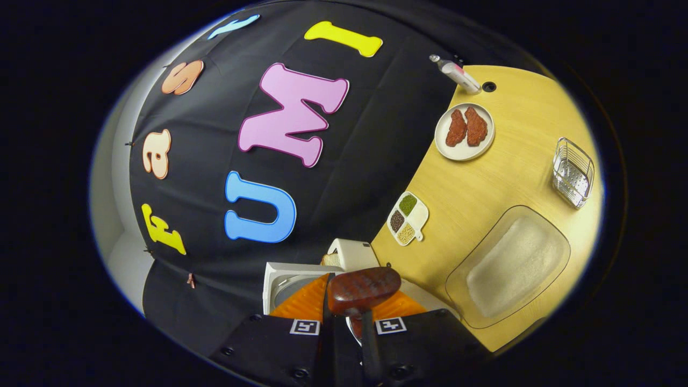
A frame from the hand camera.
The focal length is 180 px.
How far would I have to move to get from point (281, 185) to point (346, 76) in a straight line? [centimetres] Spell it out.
Fifty centimetres.
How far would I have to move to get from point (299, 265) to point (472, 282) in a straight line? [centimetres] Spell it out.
Thirty-nine centimetres.
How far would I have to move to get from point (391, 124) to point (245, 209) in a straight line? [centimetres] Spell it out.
Sixty-five centimetres.
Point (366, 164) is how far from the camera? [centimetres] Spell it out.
Sixty-one centimetres.
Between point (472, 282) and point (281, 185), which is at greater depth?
Point (281, 185).
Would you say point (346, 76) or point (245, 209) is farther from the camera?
Point (245, 209).
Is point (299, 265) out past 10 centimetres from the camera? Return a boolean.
True
